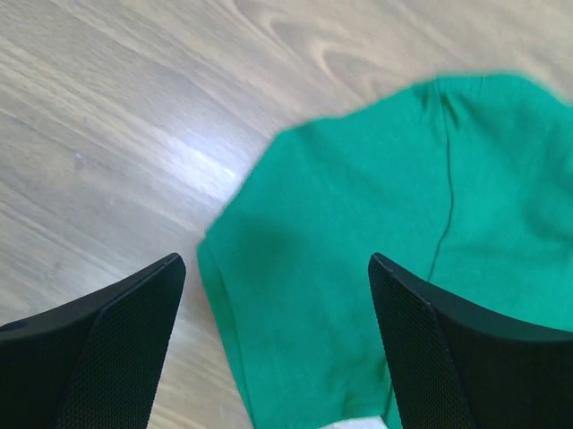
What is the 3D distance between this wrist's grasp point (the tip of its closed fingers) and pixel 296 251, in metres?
0.052

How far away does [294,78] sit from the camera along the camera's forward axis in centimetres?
20.8

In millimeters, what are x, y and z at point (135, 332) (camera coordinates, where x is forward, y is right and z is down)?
(105, -46, 34)

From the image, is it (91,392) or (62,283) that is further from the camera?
(62,283)

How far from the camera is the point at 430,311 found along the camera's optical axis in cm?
8.7

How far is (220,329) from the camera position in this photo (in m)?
0.196

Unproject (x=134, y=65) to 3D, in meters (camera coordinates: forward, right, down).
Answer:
(0.198, -0.088, -0.087)

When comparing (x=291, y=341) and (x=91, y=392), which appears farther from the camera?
(x=291, y=341)

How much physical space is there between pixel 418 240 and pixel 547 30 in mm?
165

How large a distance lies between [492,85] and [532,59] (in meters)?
0.048

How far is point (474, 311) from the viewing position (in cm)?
8.6

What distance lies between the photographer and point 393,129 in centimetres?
21.2

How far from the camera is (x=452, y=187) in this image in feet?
0.703

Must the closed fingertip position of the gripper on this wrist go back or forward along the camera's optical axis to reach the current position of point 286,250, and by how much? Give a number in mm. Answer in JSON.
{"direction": "forward", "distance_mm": 50}

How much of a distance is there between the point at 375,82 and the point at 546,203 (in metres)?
0.130

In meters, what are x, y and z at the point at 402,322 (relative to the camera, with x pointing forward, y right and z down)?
(0.108, 0.035, 0.032)

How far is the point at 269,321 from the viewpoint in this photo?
198mm

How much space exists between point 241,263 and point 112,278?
0.238 ft

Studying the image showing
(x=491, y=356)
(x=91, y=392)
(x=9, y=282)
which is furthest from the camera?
(x=9, y=282)

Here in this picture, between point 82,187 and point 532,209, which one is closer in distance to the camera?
point 82,187

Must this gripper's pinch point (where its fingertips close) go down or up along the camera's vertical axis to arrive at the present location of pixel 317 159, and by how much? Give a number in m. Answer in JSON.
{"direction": "up", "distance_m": 0.053}

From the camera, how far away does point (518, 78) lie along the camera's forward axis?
0.202 m

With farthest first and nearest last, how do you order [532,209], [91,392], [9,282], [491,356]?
[532,209] → [9,282] → [91,392] → [491,356]

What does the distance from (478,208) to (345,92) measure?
0.359 feet

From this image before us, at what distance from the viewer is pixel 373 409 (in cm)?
20.3

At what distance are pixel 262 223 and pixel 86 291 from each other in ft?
0.342

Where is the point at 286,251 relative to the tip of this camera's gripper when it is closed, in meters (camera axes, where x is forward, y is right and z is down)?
(0.050, 0.005, 0.000)
